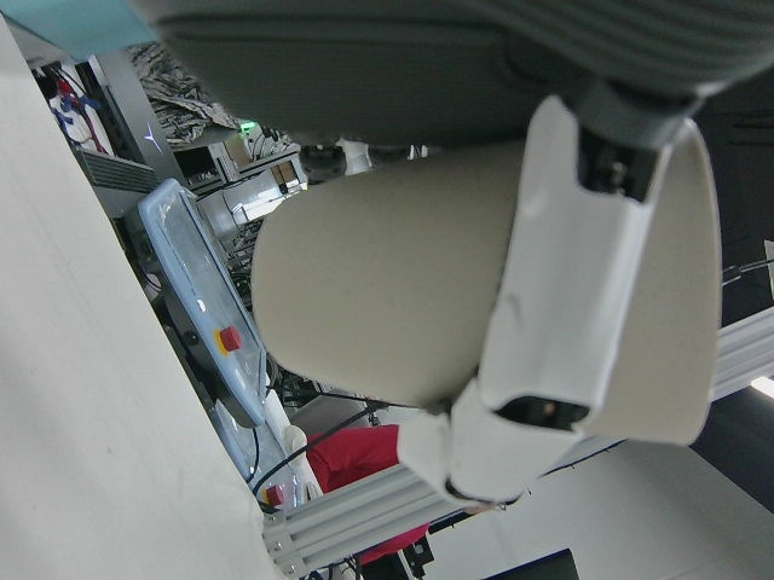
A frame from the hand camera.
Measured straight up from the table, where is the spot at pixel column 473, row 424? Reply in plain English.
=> It's 20.1 cm up.
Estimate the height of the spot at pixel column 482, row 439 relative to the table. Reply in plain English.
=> Its height is 20.1 cm.
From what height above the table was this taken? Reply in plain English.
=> It's 19.3 cm up.
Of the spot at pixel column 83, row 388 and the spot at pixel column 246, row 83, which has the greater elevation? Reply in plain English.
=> The spot at pixel column 246, row 83 is higher.
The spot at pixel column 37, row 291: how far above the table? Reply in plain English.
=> It's 0.0 cm up.
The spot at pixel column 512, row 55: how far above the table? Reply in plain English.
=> It's 22.2 cm up.
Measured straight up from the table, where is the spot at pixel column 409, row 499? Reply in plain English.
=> It's 14.9 cm up.
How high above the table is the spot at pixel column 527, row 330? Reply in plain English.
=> Its height is 21.2 cm.
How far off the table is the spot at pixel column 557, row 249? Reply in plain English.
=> It's 21.9 cm up.
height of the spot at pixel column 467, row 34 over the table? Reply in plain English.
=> Its height is 21.6 cm.
